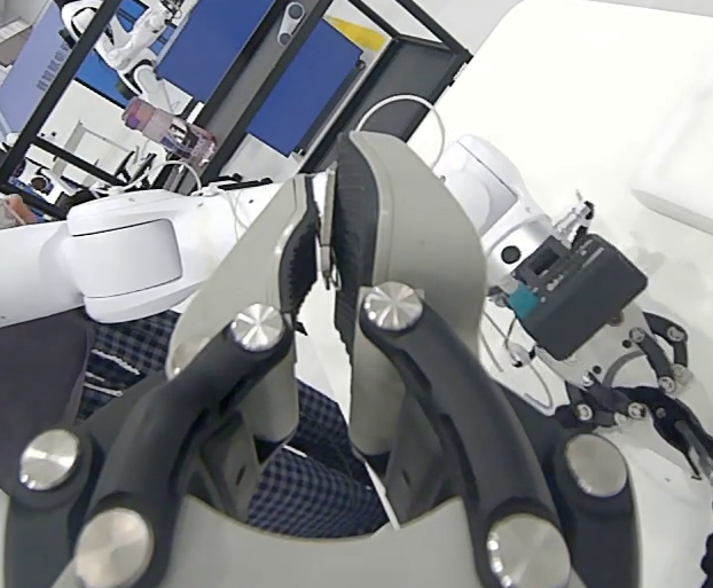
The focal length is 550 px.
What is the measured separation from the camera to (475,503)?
0.229 feet

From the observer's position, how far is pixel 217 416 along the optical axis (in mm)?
81

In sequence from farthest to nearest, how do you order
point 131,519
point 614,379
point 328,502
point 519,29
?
point 328,502
point 519,29
point 614,379
point 131,519

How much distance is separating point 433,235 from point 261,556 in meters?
0.059

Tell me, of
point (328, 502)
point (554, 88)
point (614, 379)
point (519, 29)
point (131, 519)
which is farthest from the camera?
point (328, 502)

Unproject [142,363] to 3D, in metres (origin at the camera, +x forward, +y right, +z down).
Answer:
(0.934, -0.361, 0.115)

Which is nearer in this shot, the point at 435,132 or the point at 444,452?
the point at 444,452

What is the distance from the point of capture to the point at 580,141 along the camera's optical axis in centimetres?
58.8

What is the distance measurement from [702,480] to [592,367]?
0.395 feet

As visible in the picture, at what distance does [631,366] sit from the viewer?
38.3 centimetres

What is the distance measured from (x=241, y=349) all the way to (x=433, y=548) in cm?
3.7

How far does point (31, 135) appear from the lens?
35.44 inches

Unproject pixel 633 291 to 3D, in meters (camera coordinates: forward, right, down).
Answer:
(0.301, 0.147, 0.000)

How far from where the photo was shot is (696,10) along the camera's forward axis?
1264 millimetres

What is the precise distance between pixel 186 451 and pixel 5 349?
0.848m

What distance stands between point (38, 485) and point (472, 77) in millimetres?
828

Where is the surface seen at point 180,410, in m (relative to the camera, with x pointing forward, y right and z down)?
(0.077, -0.024, 0.016)

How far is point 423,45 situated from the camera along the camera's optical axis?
1400mm

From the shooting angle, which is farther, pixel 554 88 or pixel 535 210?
pixel 554 88

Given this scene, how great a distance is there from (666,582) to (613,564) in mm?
418

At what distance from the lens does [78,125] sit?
3.536 metres

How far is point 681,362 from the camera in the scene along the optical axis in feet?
1.220

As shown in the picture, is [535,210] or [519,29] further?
[519,29]
